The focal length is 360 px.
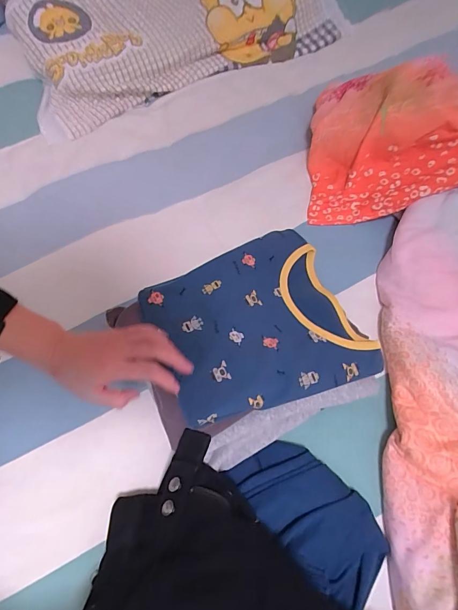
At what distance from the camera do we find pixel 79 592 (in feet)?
1.475

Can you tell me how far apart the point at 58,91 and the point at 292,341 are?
2.506 feet

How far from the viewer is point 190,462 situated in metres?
0.459

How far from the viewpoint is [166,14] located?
0.880m

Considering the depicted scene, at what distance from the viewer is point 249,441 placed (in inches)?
19.29

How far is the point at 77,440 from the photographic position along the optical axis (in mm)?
530

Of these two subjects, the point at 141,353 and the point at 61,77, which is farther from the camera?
the point at 61,77

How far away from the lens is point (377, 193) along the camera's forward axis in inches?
26.05

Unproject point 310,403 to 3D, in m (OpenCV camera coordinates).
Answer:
(0.110, 0.134, 0.492)

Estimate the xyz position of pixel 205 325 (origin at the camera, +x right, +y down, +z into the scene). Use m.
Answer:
(-0.032, 0.028, 0.493)

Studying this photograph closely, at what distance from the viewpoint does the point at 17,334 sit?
1.241 ft

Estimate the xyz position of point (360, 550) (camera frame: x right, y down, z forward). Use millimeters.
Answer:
(159, 298, 441)

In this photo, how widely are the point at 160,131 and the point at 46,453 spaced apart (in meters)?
0.665

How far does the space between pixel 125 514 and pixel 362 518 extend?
0.301 m

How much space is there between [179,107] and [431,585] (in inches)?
35.43

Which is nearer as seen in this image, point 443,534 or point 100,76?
point 443,534

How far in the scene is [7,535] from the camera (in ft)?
1.569

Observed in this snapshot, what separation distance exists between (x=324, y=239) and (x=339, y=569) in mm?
538

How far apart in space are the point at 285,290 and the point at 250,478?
26.5 centimetres

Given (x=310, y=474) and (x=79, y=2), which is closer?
(x=310, y=474)

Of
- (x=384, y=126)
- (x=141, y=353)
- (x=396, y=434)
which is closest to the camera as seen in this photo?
(x=141, y=353)

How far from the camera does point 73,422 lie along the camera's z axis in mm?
541

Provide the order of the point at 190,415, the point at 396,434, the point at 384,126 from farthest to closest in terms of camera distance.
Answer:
the point at 384,126, the point at 396,434, the point at 190,415
